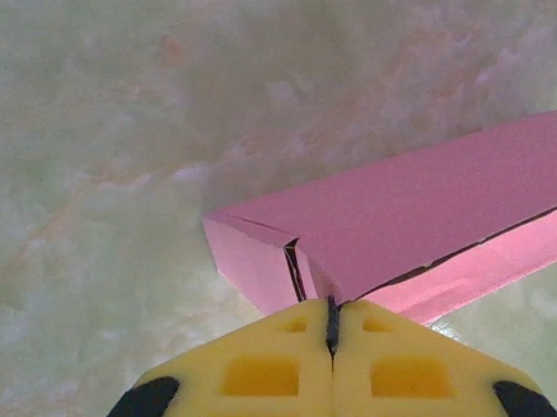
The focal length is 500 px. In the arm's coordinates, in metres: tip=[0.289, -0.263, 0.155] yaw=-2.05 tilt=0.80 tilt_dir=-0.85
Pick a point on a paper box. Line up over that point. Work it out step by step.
Paper box: pixel (422, 230)
Where the gripper would land: (312, 291)
Offset right in the image ≈ 0.027 m
Offset up in the image ≈ 0.014 m
Image right, in the arm's axes = (cos(yaw), sin(yaw)) = (cos(-2.05), sin(-2.05)) = (-0.461, -0.887)
Image up, in the arm's axes = (-sin(yaw), cos(yaw)) = (0.887, -0.461)
Move = offset right × image right + offset up × image up = 0.027 × (-0.461, -0.887) + 0.014 × (0.887, -0.461) = (0.000, -0.030) m
Goal = tip + move = (0.289, -0.263) + (0.000, -0.030) = (0.289, -0.293) m
Length of the move = √(0.000² + (-0.030)²) = 0.030 m
Lined up before moving (within 0.02 m)? 0.030 ≥ 0.02, so no
